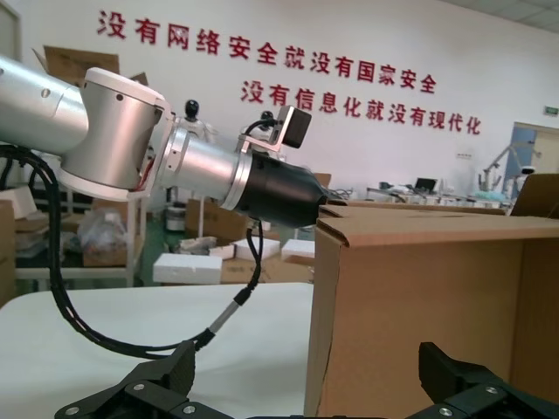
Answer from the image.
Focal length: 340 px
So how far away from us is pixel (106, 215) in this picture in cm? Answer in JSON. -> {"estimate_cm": 161.8}
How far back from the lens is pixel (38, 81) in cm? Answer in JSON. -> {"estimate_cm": 30.0}
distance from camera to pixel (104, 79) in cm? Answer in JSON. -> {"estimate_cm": 31.0}
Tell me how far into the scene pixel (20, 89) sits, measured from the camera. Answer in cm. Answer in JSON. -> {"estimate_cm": 29.0}
